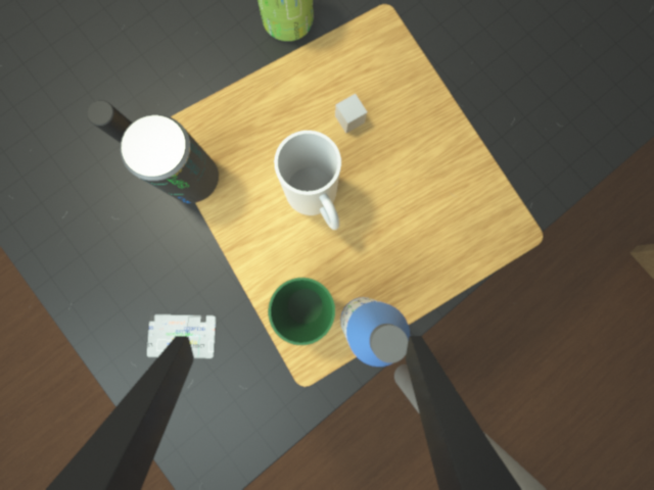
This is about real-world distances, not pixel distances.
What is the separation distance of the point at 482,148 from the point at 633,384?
1.44 m

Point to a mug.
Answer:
[310,173]

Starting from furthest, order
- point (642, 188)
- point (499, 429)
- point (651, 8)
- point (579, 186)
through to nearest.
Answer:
point (642, 188)
point (499, 429)
point (651, 8)
point (579, 186)

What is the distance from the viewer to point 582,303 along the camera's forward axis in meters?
1.33

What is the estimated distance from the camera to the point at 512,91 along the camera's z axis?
486 millimetres

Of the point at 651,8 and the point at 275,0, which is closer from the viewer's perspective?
the point at 275,0

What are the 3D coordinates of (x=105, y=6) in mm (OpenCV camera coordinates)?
(-326, -351, 491)

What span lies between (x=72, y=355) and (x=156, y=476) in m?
0.56

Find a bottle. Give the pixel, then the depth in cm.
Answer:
(381, 338), 27.1 cm

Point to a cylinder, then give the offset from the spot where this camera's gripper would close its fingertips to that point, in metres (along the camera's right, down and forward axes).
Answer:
(108, 119), offset (-0.250, -0.194, 0.257)

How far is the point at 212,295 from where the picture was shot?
0.45 meters

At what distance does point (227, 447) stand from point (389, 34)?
614 mm

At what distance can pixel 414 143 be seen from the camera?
18.63 inches

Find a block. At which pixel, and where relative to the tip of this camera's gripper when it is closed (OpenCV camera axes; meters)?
[351, 113], offset (0.044, -0.219, 0.302)

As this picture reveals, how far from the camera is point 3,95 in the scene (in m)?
0.47

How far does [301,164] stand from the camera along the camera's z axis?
44.8 cm

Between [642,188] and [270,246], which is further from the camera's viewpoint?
[642,188]

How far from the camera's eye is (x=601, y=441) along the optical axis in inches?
50.01

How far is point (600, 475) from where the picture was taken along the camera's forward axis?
1256mm

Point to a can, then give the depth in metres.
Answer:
(169, 158), 0.352 metres

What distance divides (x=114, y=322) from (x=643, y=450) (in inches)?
72.09

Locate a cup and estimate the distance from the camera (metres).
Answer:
[301, 311], 0.440 metres

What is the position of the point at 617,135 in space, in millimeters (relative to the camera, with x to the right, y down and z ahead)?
(419, -158, 481)
